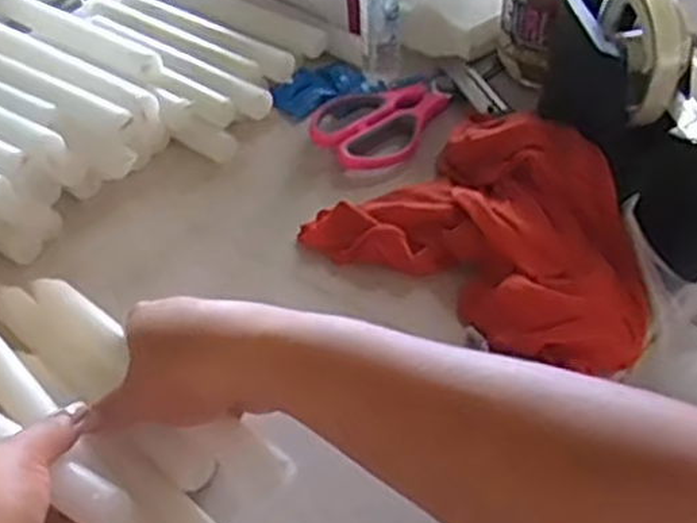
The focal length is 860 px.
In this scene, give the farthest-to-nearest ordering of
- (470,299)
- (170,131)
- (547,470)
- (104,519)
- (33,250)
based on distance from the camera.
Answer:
(170,131) > (33,250) > (470,299) > (104,519) > (547,470)

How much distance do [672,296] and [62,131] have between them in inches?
15.08

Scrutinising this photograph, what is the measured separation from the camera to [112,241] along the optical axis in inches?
22.56

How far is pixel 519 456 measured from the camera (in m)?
0.33

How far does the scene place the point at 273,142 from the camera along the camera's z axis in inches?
24.98

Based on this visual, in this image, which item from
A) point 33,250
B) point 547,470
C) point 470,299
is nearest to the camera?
point 547,470

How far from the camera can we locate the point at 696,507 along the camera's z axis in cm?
30.6

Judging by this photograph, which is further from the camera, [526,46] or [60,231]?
[526,46]

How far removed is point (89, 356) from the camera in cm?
46.8

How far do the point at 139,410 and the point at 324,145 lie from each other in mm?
284

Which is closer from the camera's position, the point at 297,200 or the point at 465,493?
the point at 465,493

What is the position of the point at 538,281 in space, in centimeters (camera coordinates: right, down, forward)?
(10.4, 1.1, 49.3)

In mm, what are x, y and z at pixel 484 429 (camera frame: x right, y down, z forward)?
(50, 63, 330)

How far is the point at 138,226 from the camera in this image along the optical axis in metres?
0.58

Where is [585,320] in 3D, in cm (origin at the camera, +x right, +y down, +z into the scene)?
(12.5, 3.2, 47.4)

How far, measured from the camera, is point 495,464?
13.04 inches

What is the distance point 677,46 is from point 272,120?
0.28 meters

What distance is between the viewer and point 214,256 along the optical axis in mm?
559

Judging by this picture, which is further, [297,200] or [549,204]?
[297,200]

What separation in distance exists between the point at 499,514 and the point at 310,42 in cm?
45.0

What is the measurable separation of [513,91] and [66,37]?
1.173 feet

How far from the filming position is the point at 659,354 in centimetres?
52.4

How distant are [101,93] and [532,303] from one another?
0.30 m
